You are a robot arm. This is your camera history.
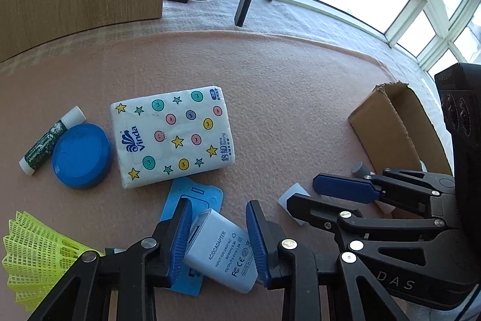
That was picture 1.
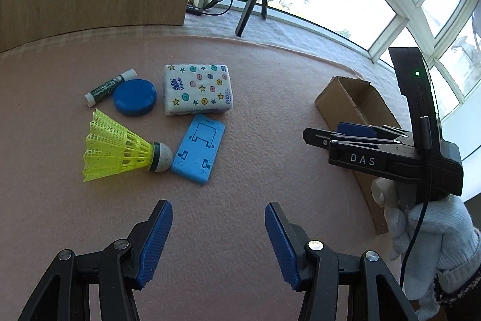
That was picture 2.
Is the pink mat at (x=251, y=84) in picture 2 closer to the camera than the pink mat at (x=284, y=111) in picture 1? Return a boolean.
False
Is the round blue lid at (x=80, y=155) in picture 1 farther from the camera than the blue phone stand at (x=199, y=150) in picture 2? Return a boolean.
False
